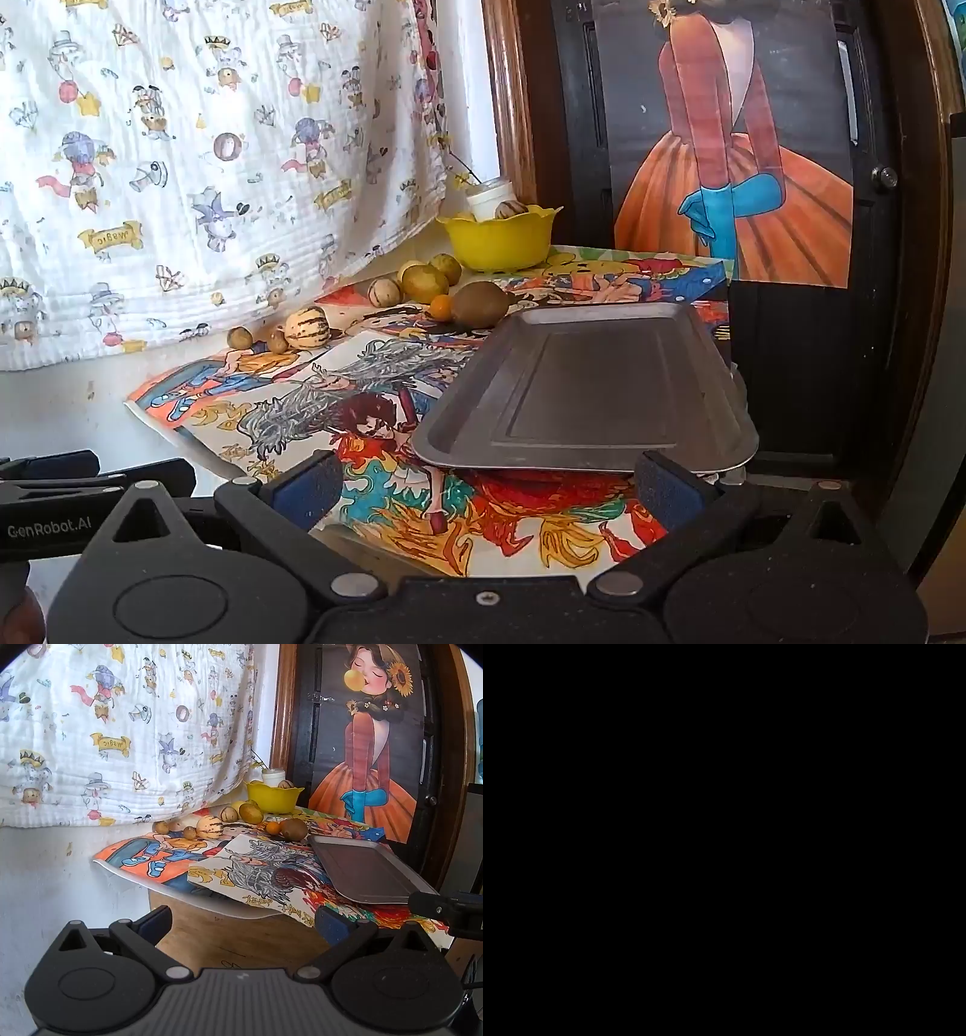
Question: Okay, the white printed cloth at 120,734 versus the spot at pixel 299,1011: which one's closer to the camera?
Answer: The spot at pixel 299,1011.

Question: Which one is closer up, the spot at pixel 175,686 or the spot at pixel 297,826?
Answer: The spot at pixel 175,686.

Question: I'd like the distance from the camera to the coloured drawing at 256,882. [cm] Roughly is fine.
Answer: ~27 centimeters.

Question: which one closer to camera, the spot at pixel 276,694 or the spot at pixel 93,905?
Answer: The spot at pixel 93,905.

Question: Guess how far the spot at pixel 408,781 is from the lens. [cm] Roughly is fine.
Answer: ~87 centimeters.

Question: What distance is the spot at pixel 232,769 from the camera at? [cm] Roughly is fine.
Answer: ~64 centimeters.

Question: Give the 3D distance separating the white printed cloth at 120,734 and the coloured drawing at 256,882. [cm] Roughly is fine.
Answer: ~28 centimeters.

